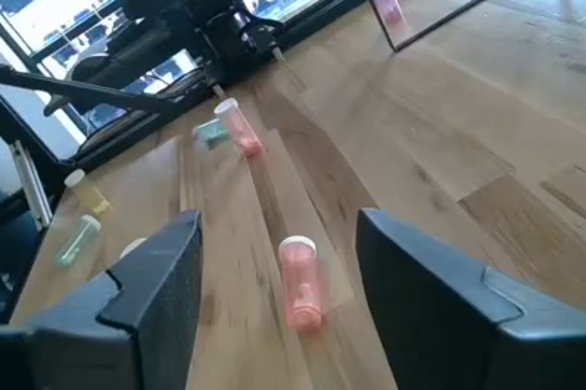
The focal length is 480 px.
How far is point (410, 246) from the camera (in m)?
0.085
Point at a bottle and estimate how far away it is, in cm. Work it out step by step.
Pixel: (296, 249)
Edges: (295, 236), (306, 331)
Size in pixels = √((306 - 295)² + (331 - 236)²) = 96 px
Real size ≈ 6.6 cm
Depth = focal length × real size / size in pixels = 480 × 6.6 / 96 = 33.0 cm
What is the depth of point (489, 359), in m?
0.061
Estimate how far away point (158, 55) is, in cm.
110.3
